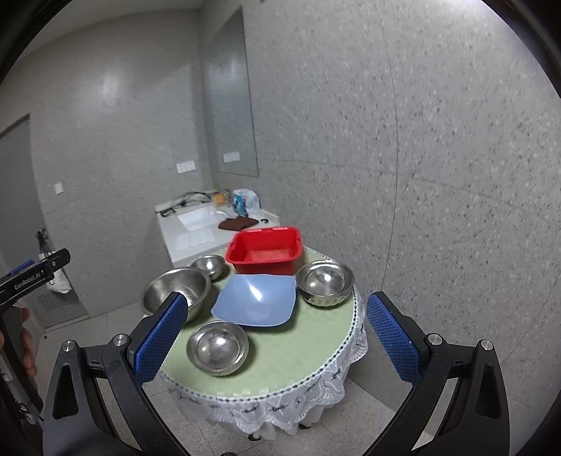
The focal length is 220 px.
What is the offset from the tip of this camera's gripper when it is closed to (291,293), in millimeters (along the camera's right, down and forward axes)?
(36, 106, 346)

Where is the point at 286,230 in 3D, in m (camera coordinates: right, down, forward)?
(0.041, -0.003, 0.731)

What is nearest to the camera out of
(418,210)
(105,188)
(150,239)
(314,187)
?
(418,210)

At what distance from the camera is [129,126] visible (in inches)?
53.82

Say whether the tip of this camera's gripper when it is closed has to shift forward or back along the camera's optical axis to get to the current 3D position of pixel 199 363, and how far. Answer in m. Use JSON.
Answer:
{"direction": "forward", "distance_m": 0.192}

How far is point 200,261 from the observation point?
66.1cm

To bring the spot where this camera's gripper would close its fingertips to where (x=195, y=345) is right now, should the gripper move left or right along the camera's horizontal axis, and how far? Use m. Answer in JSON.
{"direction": "left", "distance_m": 0.157}

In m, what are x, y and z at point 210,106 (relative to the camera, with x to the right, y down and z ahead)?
(-0.536, -1.049, 1.503)

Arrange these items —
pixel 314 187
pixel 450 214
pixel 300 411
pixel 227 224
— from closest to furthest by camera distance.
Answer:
1. pixel 300 411
2. pixel 450 214
3. pixel 314 187
4. pixel 227 224

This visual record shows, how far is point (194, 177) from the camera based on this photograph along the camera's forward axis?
184.2 cm

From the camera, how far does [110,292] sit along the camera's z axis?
63.94 inches

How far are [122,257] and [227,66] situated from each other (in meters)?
1.850

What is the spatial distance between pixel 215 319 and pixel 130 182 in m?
1.668

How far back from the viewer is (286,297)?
477 millimetres

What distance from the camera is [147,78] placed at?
128.3cm

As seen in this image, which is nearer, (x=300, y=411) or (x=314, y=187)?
(x=300, y=411)

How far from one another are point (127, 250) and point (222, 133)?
4.496 ft

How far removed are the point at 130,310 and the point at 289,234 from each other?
1.985 m

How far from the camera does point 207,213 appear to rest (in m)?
1.471

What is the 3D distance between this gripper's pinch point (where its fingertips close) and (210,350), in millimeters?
323

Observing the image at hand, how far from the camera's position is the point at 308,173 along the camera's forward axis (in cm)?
86.2

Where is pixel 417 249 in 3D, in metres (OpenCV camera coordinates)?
(0.432, 0.054, 0.540)

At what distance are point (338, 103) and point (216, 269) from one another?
68.1 centimetres

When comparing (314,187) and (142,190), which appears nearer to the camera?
(314,187)

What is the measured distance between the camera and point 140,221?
167.2 cm

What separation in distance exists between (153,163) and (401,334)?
2.004 meters

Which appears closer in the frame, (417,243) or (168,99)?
(417,243)
